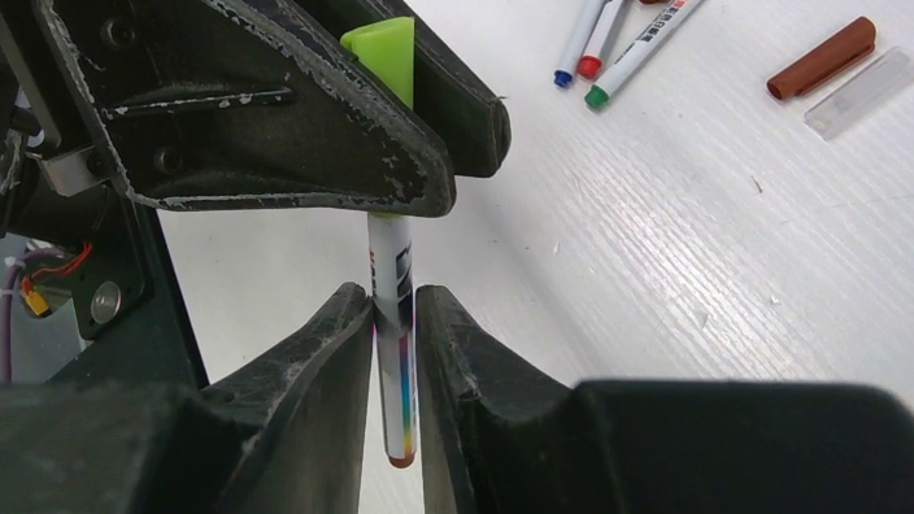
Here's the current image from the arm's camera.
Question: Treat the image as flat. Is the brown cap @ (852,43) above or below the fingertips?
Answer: above

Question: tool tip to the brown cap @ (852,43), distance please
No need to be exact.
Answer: 22 cm

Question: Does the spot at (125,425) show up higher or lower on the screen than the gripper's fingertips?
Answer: lower

